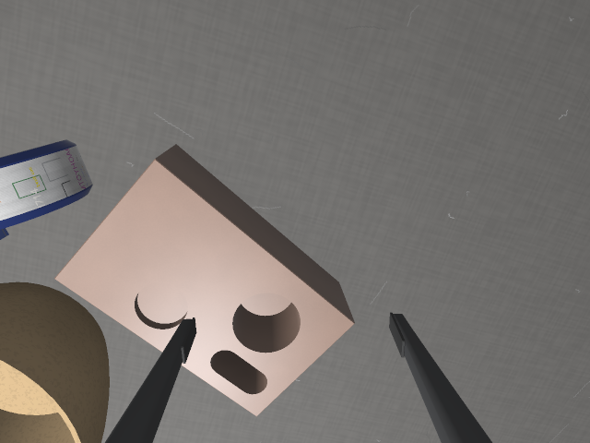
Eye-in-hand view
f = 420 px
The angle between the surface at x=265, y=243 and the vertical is 1°.
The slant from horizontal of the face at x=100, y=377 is 77°.
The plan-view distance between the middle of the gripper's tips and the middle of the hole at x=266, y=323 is 0.05 m.
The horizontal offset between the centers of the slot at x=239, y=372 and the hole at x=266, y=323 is 0.04 m.
